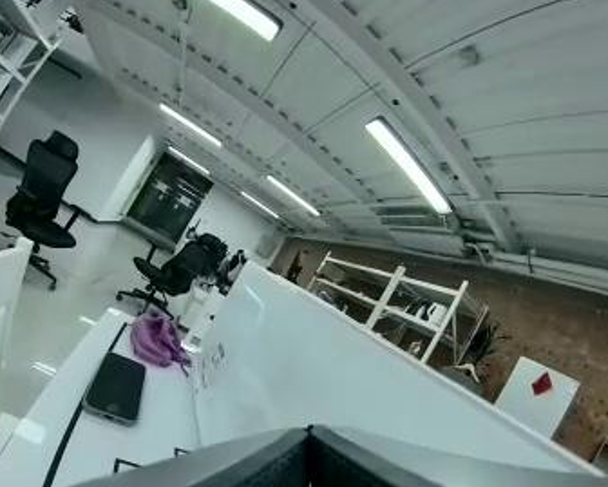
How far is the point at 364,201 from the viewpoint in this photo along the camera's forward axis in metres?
4.182

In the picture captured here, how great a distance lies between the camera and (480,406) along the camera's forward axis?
0.094 metres

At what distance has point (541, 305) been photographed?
2.294m

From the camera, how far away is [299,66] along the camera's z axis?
2561 millimetres

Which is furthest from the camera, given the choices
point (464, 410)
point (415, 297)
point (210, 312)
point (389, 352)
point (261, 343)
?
point (415, 297)

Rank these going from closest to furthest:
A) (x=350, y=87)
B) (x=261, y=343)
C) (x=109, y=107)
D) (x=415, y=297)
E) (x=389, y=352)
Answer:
(x=389, y=352)
(x=261, y=343)
(x=350, y=87)
(x=415, y=297)
(x=109, y=107)

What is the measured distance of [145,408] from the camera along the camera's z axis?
0.306 meters

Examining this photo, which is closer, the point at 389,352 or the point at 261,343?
the point at 389,352

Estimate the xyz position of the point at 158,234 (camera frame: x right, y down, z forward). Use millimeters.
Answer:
(-2491, -216, 4427)

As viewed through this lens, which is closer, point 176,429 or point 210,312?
point 176,429

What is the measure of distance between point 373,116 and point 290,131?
132.2 cm

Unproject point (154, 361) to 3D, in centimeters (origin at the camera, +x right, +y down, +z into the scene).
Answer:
(-27.8, 20.8, 43.4)

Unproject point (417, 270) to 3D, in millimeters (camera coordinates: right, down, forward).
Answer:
(1685, 371, 3894)

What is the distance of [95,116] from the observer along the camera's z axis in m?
4.248

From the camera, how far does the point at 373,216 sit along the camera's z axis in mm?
4335

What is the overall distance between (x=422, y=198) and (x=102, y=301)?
3842 millimetres

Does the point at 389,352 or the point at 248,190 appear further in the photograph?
the point at 248,190

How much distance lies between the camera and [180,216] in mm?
4545

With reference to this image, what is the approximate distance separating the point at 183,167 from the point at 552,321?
5577 mm

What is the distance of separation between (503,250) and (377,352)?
11.632ft

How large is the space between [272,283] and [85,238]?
4699 mm

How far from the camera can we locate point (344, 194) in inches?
179.74

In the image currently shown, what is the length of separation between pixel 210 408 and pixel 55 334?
6.651 ft
